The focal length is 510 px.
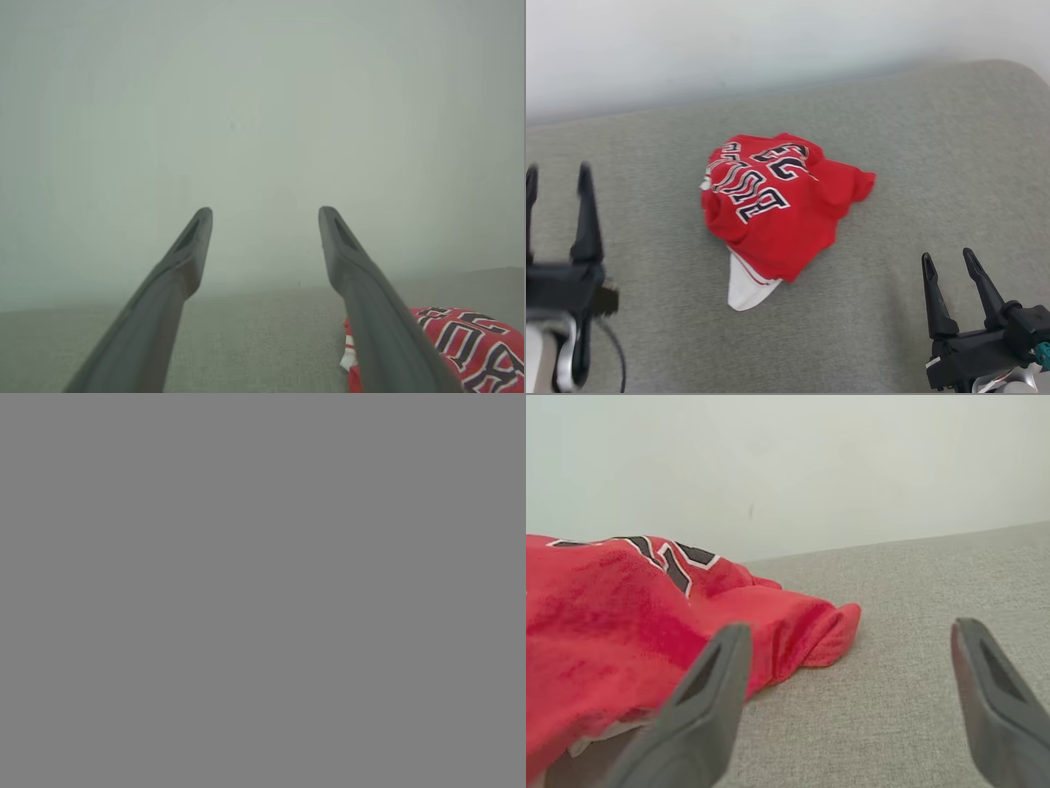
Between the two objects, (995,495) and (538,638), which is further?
(995,495)

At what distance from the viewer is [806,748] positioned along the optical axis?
23.1 centimetres

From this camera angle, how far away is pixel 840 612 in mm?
280

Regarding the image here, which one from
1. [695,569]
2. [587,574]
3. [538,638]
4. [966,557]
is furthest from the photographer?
[966,557]

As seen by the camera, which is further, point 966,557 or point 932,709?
point 966,557

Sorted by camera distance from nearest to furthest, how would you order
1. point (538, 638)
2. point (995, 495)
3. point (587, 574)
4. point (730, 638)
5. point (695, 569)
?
point (730, 638) < point (538, 638) < point (587, 574) < point (695, 569) < point (995, 495)

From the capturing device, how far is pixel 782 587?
39.4 centimetres

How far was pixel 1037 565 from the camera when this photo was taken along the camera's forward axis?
346 mm

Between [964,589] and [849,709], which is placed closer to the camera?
[849,709]

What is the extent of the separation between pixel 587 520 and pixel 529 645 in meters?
0.469

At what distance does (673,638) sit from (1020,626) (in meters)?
0.194

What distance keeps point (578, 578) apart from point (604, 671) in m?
0.048

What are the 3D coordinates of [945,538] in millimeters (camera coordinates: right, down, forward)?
(146, -49, 445)

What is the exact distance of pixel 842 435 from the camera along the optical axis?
0.566m

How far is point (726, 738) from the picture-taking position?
0.092 meters

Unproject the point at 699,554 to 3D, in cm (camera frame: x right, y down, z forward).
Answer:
(-5.1, -2.2, 31.5)

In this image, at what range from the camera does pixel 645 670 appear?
0.226 meters

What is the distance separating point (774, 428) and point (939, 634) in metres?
0.370

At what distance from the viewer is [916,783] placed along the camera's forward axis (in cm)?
20.1

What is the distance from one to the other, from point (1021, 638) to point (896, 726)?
0.321 feet

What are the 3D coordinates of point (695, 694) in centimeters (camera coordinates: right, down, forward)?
(-1.7, 1.9, 9.4)

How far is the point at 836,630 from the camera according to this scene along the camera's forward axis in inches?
10.94

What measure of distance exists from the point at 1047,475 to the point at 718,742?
577 millimetres
